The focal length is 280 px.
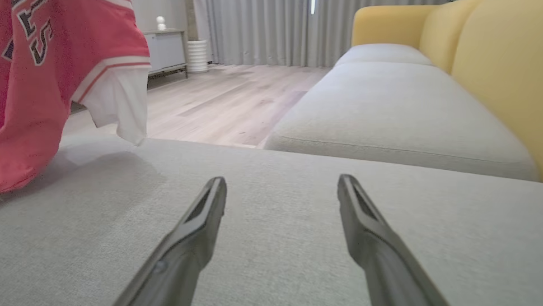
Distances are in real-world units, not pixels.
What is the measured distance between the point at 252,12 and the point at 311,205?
384.8 cm

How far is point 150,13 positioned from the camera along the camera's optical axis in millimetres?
2898

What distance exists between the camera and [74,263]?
0.233m

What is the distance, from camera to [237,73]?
3270mm

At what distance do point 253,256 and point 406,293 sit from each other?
0.602ft

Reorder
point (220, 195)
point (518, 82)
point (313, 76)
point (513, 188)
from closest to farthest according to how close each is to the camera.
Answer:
point (220, 195) < point (513, 188) < point (518, 82) < point (313, 76)

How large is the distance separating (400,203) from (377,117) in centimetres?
36.4

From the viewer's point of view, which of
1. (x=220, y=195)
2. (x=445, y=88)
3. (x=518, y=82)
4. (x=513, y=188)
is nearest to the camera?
(x=220, y=195)

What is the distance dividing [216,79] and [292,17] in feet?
4.416

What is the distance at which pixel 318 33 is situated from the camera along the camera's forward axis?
11.341 feet

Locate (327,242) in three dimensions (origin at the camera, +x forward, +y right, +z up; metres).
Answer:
(0.240, 0.049, -0.079)

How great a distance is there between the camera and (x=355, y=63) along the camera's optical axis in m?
1.393

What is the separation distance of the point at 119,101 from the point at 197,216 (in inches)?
13.84

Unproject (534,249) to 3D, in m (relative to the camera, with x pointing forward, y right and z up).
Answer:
(0.226, 0.232, -0.085)

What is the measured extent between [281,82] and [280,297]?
2649 millimetres

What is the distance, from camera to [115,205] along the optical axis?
0.999 feet

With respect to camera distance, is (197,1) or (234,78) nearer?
(234,78)

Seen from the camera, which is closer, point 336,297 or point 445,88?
point 336,297

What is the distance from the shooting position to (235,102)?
6.929ft

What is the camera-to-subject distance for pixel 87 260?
0.236m

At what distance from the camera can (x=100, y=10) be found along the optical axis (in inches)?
13.10

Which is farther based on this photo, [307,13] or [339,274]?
[307,13]

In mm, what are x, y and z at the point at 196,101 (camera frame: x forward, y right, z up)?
(2176, -586, 399)
